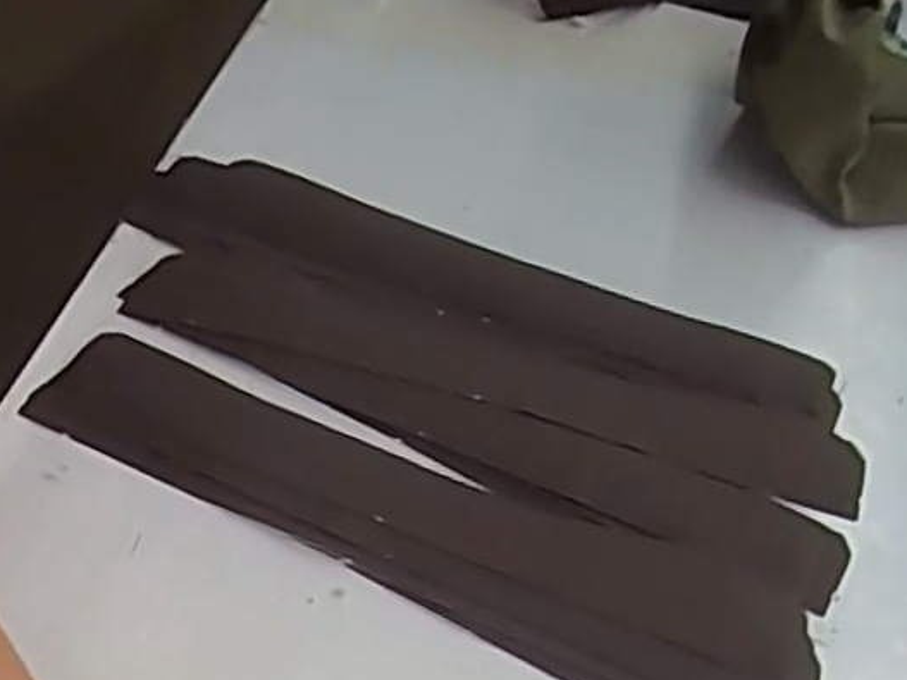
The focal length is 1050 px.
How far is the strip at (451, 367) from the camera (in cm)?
38.2
